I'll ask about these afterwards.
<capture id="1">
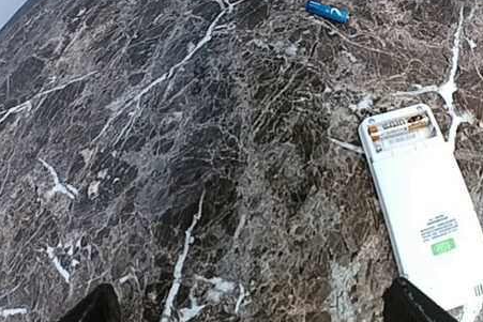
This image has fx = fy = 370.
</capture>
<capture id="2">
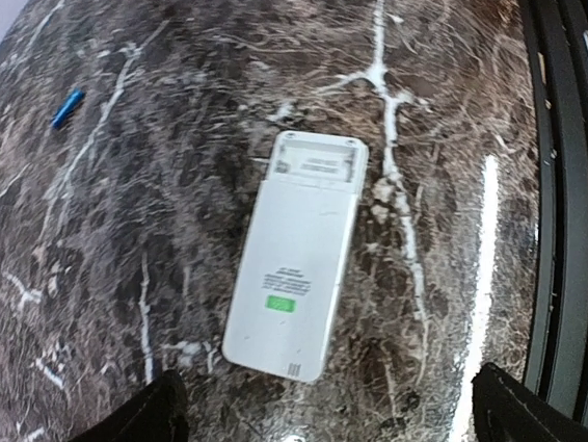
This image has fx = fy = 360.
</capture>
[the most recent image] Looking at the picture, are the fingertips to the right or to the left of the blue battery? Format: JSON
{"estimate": "right"}
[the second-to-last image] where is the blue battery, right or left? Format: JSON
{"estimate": "right"}
